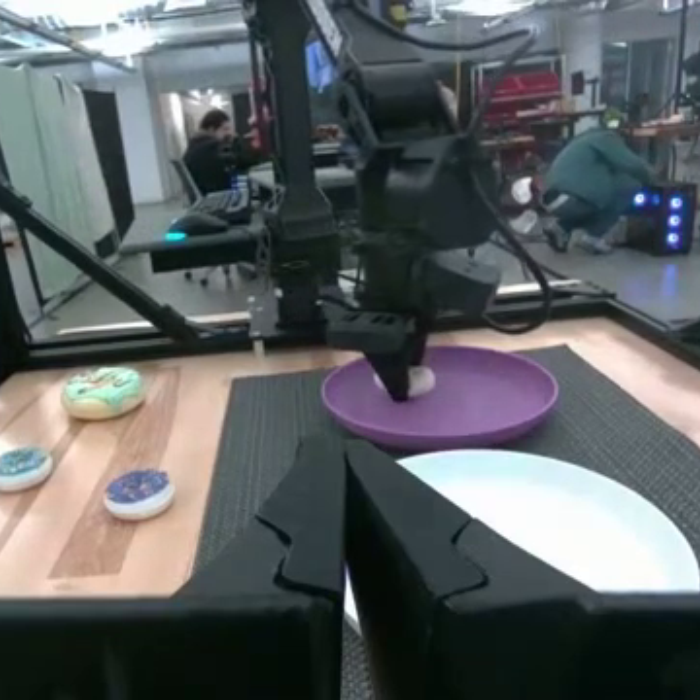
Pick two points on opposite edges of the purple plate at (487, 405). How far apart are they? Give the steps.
True size: about 19.2 cm
Opposite edges: (323, 398), (557, 398)
Size in the image = 557 - 323 = 234 px
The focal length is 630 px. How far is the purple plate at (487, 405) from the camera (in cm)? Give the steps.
Distance = focal length * true size / size in the image = 630 * 19.2 / 234 = 51.7 cm
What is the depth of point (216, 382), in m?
0.673
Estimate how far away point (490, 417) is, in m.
0.515
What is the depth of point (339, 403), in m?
0.562
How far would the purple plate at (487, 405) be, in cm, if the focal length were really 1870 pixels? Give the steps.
Distance = focal length * true size / size in the image = 1870 * 19.2 / 234 = 153.4 cm
